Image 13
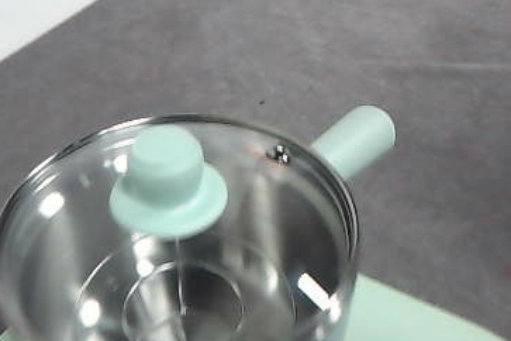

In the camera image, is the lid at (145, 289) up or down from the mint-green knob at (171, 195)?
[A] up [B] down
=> B
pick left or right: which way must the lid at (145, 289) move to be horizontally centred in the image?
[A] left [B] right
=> B
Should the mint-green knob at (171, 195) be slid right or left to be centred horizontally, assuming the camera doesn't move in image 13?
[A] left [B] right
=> B
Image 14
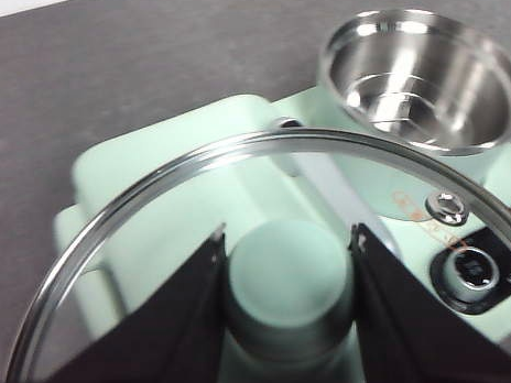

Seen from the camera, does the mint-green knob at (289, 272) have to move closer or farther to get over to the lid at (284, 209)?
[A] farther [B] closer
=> A
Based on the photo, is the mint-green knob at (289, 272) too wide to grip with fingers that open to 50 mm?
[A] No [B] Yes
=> A
